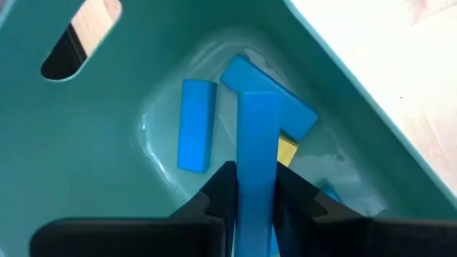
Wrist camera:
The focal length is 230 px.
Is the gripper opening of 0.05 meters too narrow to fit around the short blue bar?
nope
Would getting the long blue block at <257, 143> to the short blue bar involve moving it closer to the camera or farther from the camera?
farther
